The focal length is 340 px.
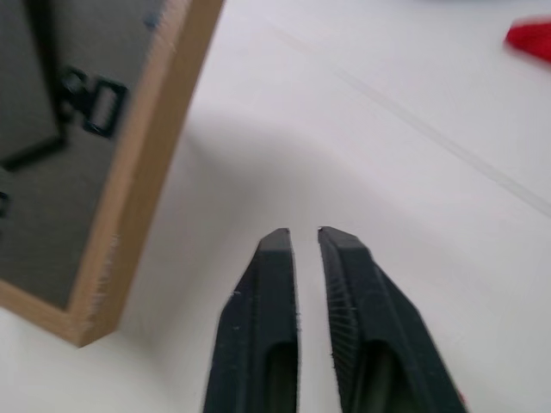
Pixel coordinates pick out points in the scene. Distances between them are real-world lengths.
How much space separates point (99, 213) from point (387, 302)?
9.6 centimetres

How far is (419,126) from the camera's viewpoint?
24.1cm

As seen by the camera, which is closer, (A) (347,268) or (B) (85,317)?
(A) (347,268)

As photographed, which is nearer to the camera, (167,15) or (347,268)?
(347,268)

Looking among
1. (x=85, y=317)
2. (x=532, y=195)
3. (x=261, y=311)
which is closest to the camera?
(x=261, y=311)

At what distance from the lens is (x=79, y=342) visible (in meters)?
0.111

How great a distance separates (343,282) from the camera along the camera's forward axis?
2.75 inches

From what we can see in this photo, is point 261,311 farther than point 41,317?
No

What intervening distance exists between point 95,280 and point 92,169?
3.9cm

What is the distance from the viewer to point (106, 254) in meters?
0.111

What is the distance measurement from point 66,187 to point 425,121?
0.229m

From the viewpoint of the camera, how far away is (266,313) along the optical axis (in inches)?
2.46

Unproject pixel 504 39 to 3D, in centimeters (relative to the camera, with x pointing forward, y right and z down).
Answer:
(30.4, 21.1, -15.1)

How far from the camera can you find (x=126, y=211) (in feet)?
0.371

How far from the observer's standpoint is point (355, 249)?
7.7 cm

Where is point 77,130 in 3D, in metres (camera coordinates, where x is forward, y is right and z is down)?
(0.123, -0.071, -0.028)

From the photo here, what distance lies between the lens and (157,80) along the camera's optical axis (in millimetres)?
112

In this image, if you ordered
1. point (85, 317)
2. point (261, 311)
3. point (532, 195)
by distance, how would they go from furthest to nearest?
1. point (532, 195)
2. point (85, 317)
3. point (261, 311)

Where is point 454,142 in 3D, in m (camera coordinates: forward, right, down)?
(0.230, 0.125, -0.044)

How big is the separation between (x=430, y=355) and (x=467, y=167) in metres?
0.192

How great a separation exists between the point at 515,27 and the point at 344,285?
34.2 cm

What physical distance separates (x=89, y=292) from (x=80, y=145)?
2.05 inches

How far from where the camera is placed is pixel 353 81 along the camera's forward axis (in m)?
0.278
